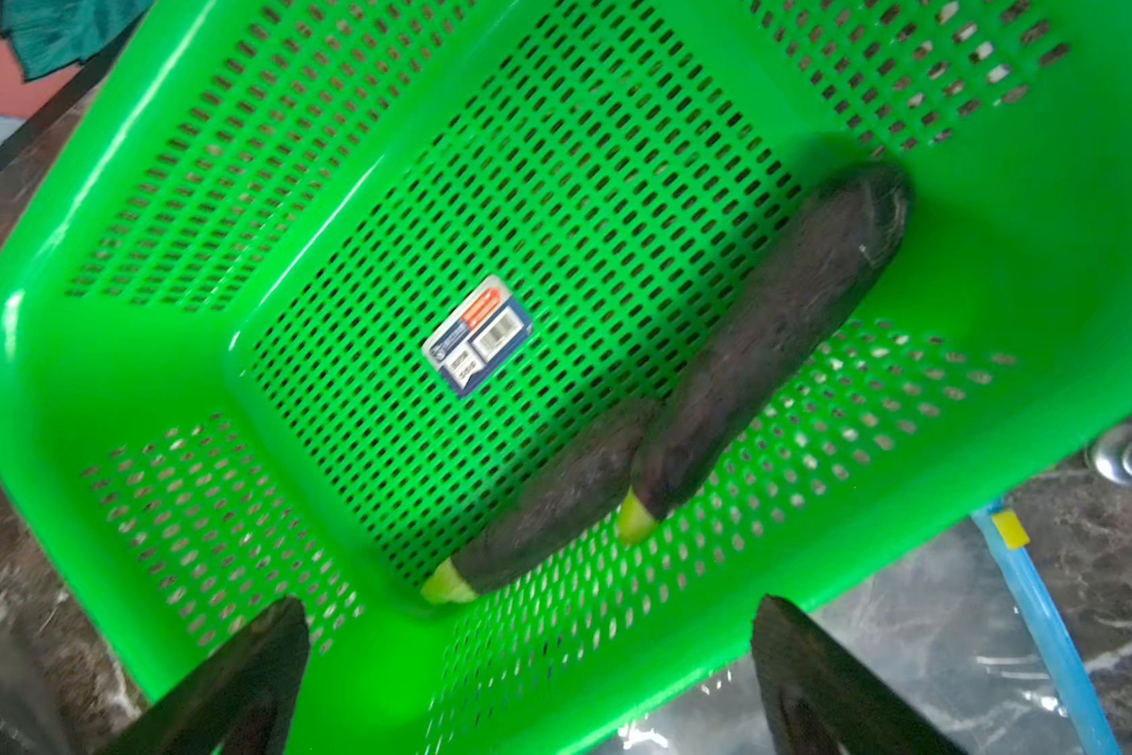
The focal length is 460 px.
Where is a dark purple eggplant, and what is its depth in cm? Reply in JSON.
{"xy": [828, 257], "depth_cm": 17.2}
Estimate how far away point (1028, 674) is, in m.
0.206
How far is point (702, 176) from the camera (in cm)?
20.8
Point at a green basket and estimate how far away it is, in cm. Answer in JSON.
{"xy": [379, 121], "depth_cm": 21.9}
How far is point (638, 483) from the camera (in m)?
0.181
